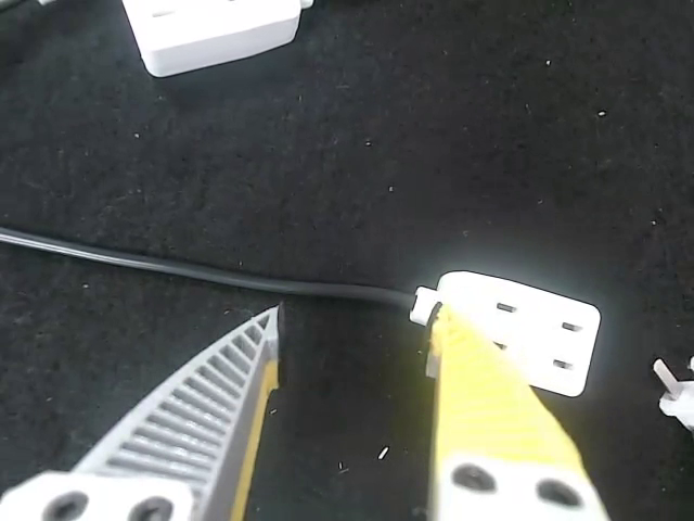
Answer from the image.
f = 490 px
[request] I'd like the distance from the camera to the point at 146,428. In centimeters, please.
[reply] 8.5 cm.
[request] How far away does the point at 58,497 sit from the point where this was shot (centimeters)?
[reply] 6.7 cm.
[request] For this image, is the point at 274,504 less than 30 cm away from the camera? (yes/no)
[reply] Yes.
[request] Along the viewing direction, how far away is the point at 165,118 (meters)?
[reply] 0.161 m.
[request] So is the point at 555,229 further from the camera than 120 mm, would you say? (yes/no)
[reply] Yes.
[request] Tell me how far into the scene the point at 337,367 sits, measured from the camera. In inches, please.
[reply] 6.4 in.
